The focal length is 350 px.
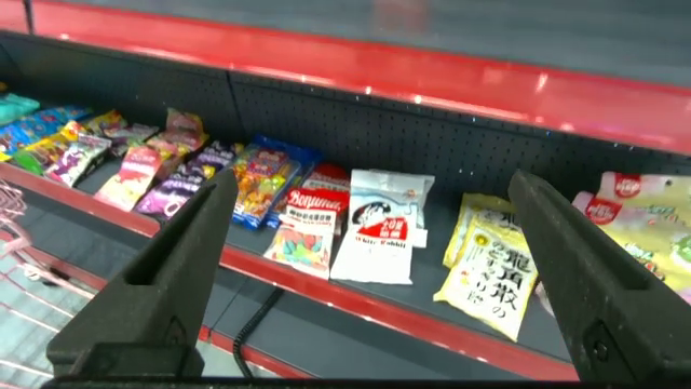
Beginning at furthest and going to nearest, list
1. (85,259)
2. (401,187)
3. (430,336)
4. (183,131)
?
1. (85,259)
2. (183,131)
3. (401,187)
4. (430,336)

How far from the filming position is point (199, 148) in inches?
34.82

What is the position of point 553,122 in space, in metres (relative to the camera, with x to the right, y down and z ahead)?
(0.155, -0.054, 0.263)

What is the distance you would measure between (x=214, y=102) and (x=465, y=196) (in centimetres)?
62.0

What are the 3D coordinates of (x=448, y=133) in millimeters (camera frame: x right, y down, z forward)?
(197, -116, 671)

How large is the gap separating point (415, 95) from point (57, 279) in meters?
1.353

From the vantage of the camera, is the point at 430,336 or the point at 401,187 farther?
the point at 401,187

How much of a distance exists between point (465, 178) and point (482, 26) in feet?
1.475

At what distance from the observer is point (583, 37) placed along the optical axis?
11.61 inches

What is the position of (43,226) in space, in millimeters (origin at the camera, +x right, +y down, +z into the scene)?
(-1057, 111, 1246)

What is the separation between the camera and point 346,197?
692 millimetres

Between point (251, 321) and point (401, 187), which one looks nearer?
point (401, 187)

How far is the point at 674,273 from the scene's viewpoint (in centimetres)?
43.8

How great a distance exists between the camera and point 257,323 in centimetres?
97.6

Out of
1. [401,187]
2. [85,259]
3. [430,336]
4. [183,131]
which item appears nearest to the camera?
[430,336]

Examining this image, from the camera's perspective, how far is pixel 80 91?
105.8 centimetres

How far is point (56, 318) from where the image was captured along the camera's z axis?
1119 millimetres

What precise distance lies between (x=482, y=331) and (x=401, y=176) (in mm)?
306

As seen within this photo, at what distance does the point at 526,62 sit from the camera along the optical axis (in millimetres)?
258

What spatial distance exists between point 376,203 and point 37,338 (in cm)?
115.0

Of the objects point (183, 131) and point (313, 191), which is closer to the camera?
point (313, 191)

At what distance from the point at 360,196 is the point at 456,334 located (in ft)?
0.950

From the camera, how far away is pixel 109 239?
119.8 centimetres
